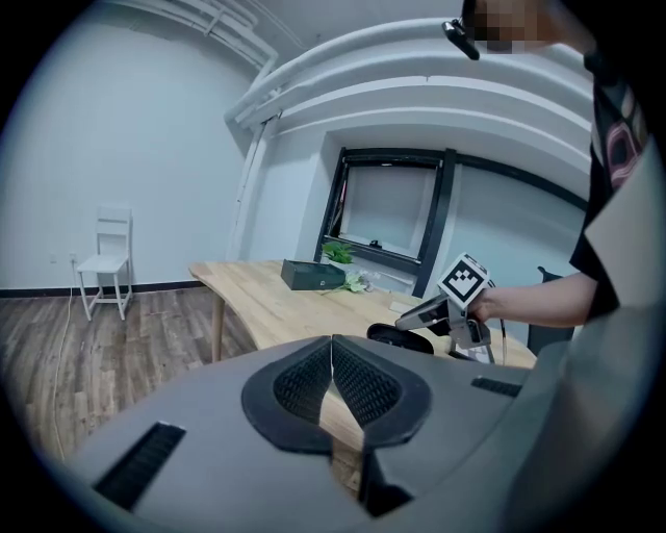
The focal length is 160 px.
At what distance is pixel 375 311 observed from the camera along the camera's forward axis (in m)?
0.55

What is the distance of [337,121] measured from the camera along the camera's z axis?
1.03 m

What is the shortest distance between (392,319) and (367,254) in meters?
0.77

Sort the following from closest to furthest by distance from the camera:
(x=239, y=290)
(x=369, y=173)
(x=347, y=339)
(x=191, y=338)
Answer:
(x=347, y=339) → (x=239, y=290) → (x=191, y=338) → (x=369, y=173)

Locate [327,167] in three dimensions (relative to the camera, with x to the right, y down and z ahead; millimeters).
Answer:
(-34, -830, 1239)

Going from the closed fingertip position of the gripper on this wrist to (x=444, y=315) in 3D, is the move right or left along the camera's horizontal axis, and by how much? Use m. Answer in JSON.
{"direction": "right", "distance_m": 0.197}

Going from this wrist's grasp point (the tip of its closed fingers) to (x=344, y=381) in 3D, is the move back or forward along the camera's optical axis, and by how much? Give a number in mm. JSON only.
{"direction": "back", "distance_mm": 20}

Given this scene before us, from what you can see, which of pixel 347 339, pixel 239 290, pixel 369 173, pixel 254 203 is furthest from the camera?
pixel 254 203

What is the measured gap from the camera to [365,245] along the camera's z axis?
1.34m

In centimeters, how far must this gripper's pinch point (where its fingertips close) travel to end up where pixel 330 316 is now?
35.1

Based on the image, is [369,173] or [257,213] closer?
[369,173]

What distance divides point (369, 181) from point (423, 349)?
140.0 cm

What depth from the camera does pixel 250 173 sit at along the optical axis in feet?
4.31

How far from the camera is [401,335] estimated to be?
0.35 metres

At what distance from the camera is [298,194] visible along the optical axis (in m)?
1.24

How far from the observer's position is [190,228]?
51.42 inches

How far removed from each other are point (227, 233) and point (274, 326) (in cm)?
178.5

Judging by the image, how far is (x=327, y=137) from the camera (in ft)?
3.68

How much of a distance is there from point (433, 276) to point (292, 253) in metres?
1.11

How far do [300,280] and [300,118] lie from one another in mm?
1616

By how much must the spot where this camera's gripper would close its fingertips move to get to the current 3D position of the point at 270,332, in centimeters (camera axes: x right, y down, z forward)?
(-14.1, 10.0, 20.4)

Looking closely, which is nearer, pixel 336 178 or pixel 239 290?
pixel 239 290

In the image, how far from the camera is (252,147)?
4.291ft

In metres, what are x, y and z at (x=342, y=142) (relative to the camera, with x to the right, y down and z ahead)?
(0.105, -1.082, 1.203)

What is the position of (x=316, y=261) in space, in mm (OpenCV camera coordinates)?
(-136, -7, 1479)

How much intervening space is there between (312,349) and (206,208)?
1.96 meters

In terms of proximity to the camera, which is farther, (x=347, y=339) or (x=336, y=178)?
(x=336, y=178)
